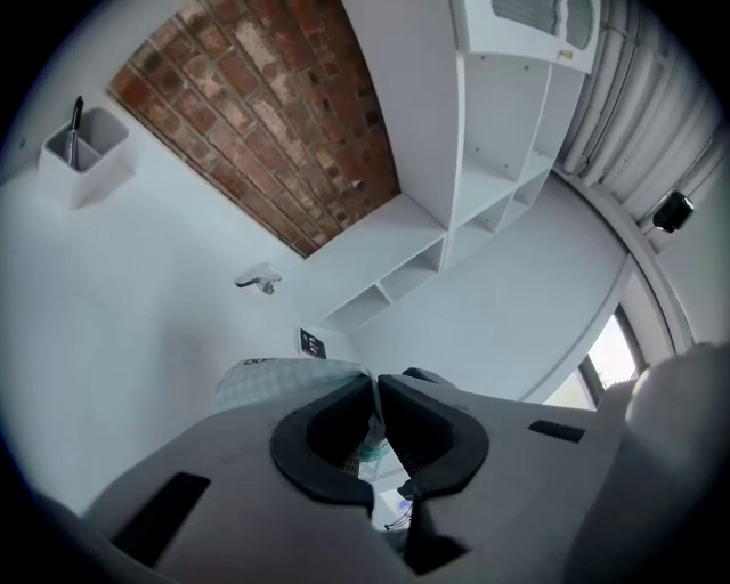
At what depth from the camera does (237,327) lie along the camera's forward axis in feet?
0.878

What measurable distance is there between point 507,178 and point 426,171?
33.7 centimetres

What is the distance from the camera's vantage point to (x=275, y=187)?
0.412m

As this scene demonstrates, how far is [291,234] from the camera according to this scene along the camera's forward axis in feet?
1.871

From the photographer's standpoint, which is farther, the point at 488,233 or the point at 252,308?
the point at 488,233

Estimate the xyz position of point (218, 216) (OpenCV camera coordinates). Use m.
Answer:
(-0.353, -0.173, 0.307)

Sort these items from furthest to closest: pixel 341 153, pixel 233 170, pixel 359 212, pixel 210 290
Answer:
pixel 359 212, pixel 341 153, pixel 233 170, pixel 210 290

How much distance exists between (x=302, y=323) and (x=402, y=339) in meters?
0.432

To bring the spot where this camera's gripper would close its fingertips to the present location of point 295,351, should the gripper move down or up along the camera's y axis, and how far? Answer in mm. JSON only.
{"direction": "down", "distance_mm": 93}

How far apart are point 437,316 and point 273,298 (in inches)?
25.10

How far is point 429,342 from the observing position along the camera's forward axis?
0.713 meters

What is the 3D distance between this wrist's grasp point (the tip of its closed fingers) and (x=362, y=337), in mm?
672

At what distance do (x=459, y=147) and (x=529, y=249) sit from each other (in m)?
0.828

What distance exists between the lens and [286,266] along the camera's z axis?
54.8 cm

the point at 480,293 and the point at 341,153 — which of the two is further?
the point at 480,293

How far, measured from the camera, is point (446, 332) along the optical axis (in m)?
0.710

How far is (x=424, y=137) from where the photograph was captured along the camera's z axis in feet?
0.908

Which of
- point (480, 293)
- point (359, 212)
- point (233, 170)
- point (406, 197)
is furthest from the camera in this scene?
point (480, 293)

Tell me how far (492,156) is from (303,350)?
839mm

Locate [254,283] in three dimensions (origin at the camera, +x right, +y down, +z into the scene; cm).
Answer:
(-28.7, -1.8, 38.3)

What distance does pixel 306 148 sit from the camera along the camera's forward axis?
368 mm

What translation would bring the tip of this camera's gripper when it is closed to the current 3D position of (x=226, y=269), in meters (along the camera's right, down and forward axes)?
(-0.321, -0.099, 0.201)

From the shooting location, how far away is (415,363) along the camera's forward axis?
70.6cm

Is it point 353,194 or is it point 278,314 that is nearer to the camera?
point 278,314

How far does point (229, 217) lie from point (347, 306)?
55.5 centimetres

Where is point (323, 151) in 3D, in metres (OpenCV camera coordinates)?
(-0.130, -0.387, 0.394)

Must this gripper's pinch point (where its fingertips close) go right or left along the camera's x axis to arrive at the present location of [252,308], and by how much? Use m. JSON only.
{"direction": "left", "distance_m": 0.264}
